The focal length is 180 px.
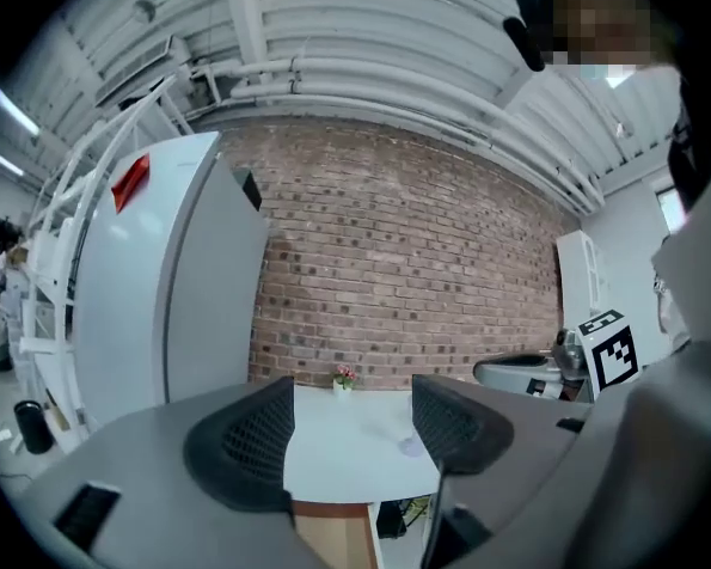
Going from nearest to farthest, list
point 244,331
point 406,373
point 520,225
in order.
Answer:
point 244,331
point 406,373
point 520,225

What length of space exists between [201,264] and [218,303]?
0.157 meters

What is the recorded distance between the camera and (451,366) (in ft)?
3.063

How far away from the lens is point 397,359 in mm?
905

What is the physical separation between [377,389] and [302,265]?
2.502 feet

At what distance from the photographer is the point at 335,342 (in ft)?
2.910

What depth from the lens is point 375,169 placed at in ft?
3.501

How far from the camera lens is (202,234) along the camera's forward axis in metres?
0.411

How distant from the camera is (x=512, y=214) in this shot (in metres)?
1.185

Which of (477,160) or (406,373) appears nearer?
(406,373)

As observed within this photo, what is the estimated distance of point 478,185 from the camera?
117.2cm

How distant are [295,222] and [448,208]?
992mm

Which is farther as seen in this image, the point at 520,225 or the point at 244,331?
the point at 520,225

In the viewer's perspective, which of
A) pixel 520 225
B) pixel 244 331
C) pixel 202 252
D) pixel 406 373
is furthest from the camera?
pixel 520 225

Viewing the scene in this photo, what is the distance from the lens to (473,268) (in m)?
1.050

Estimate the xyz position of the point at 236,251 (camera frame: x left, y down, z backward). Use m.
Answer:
(0.447, -0.124, -0.606)

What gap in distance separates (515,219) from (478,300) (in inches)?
35.79

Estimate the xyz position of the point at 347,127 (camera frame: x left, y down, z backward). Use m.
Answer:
(0.077, -1.182, -1.107)

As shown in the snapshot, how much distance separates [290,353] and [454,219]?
1296mm

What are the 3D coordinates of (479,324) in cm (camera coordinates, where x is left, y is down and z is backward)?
(-80.1, 25.9, -99.8)

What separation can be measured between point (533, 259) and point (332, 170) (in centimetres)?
175.5

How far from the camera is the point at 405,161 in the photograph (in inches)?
43.54
